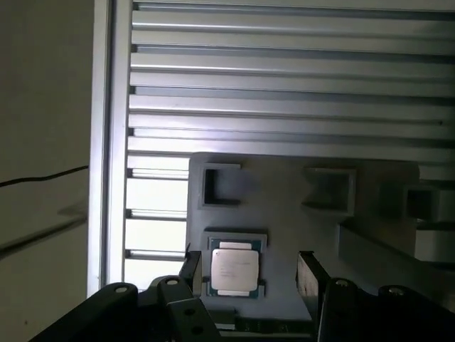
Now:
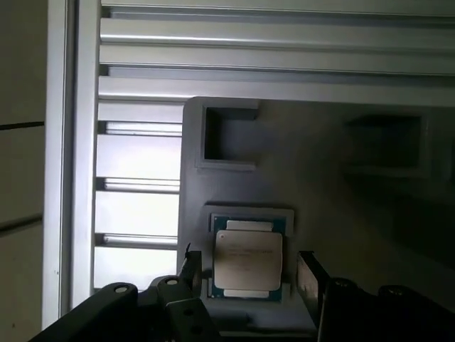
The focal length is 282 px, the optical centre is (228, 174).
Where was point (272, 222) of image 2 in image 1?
[251, 243]
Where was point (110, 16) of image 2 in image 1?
[135, 91]
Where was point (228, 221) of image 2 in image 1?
[221, 243]
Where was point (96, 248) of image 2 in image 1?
[126, 260]
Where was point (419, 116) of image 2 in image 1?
[346, 174]
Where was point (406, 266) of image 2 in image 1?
[348, 272]
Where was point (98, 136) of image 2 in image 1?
[127, 179]
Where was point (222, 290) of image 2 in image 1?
[216, 290]
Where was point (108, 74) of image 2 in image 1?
[134, 135]
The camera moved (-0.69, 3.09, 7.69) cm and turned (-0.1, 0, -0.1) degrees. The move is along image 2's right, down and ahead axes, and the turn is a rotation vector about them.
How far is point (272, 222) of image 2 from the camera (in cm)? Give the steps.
Same point in image 1: (251, 243)
Lens distortion: small
With the camera's turn undone = (251, 243) rotated by (0.1, 0, 0.1) degrees = (251, 243)
Parallax in x = 251 − 272 = -21 px
Pixels from centre = 251 − 228 = 23 px
Depth = (focal length × move right − pixels from centre × move ahead) / parallax = (282 × (-0.69) − 23 × 7.69) / (-21) = (-194.58 − 176.87) / (-21) = -371.45 / (-21) = 17.7 cm
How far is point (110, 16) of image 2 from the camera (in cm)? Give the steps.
Same point in image 1: (135, 91)
Lens distortion: small
With the camera's turn undone = (135, 91) rotated by (0.1, 0, 0.1) degrees = (135, 90)
Parallax in y = 90 − 16 = 74 px
Pixels from centre = 90 − 174 = -84 px
Depth = (focal length × move down − pixels from centre × move ahead) / parallax = (282 × 3.09 − (-84) × 7.69) / 74 = (871.38 − (-645.96)) / 74 = 1517.34 / 74 = 20.5 cm
